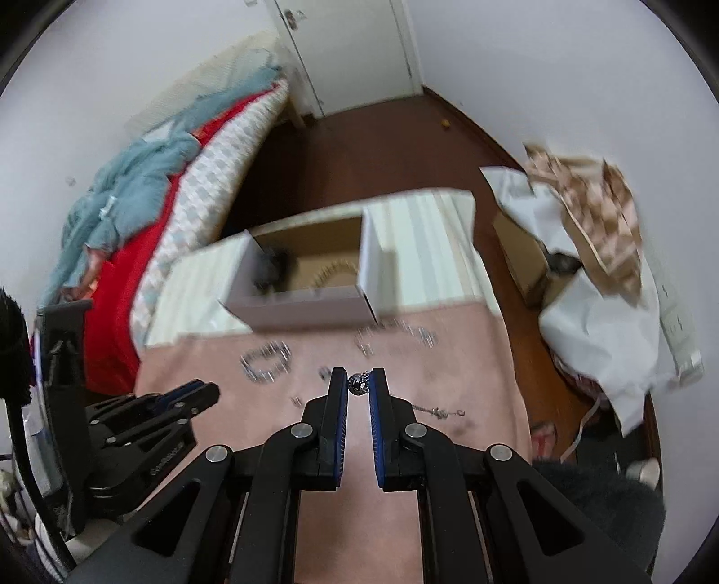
[INFO] further back: the spot at (263, 369) or the spot at (315, 488): the spot at (263, 369)
[INFO] point-to-point distance the spot at (263, 369)–the spot at (357, 304): 14.9 centimeters
[INFO] distance camera to the spot at (414, 230): 38.0 centimeters
